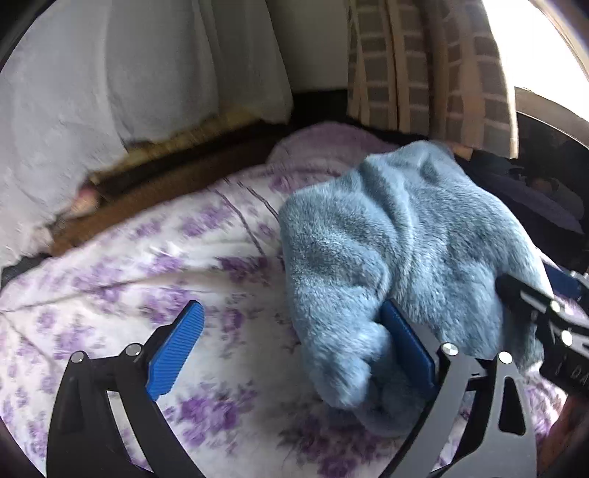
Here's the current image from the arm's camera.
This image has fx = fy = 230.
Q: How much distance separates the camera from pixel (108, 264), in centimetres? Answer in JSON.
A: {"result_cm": 19.7}
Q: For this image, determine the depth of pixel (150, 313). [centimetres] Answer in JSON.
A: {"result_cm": 16.4}
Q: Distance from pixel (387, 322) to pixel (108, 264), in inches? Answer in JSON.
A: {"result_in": 10.8}
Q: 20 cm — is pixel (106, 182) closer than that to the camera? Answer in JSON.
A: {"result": false}
